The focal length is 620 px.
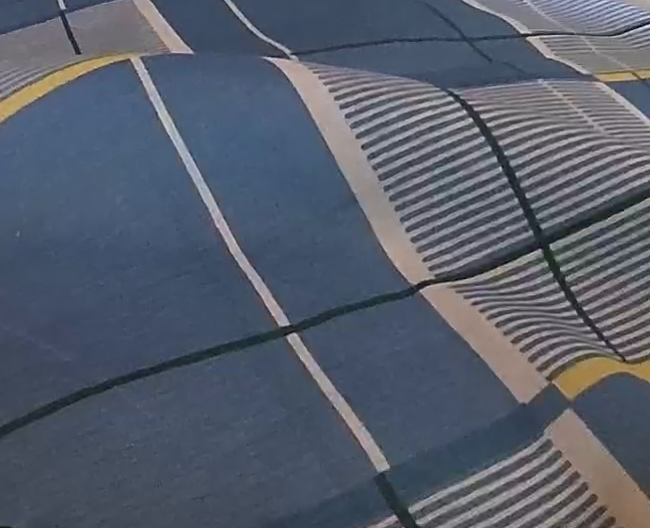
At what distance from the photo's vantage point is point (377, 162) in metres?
0.171

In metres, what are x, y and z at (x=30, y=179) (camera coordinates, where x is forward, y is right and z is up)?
(0.170, -0.088, 0.028)

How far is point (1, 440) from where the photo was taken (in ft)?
0.387

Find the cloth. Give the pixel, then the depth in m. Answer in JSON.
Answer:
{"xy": [102, 272], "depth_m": 0.157}

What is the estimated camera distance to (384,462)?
0.399 feet

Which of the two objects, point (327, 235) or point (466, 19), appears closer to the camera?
point (327, 235)

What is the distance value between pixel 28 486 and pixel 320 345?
0.241ft

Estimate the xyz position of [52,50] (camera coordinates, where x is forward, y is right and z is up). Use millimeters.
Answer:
(262, -127, 106)

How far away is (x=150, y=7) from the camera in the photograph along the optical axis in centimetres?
29.5

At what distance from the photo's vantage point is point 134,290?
153 mm

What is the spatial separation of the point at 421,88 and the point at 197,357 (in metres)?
0.102

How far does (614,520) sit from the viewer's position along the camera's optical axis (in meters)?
0.102

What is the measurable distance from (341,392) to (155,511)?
0.048 m

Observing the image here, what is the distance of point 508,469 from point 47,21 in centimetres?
30.5

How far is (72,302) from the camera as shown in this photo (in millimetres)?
149

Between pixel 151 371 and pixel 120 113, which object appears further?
pixel 120 113

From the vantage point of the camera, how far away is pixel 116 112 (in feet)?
0.569

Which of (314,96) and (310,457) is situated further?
(314,96)
